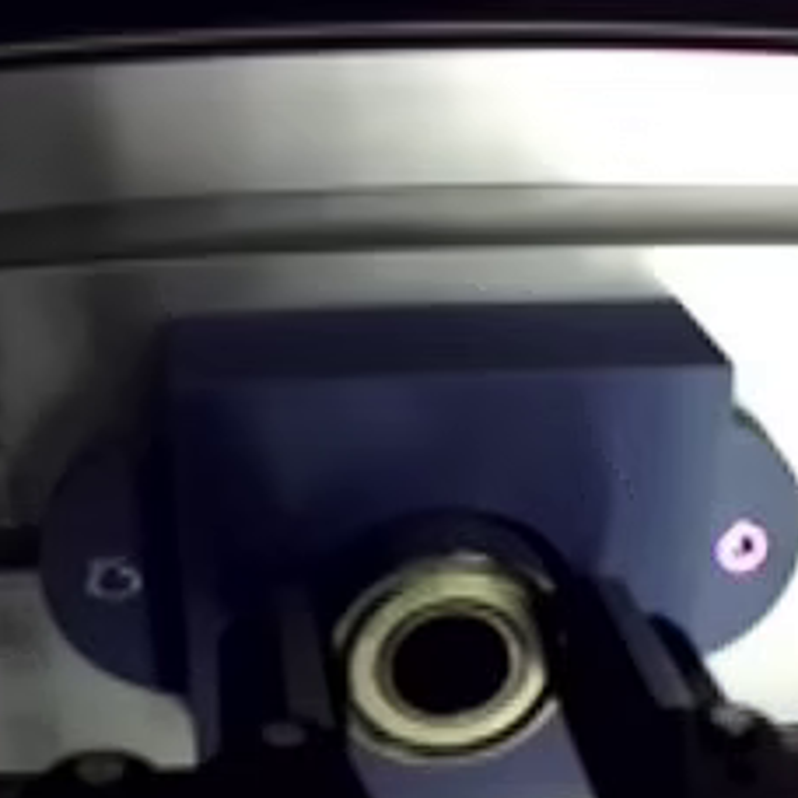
Input: please estimate depth for the brass-coloured round metal bearing near (439, 635)
Measure in cm. Tell me briefly.
Output: 17.8 cm, roughly.
Input: To pick up the brass-coloured round metal bearing near (439, 635), how wide is it across? Measure in cm. Tell me briefly.
Output: Approximately 2.6 cm.
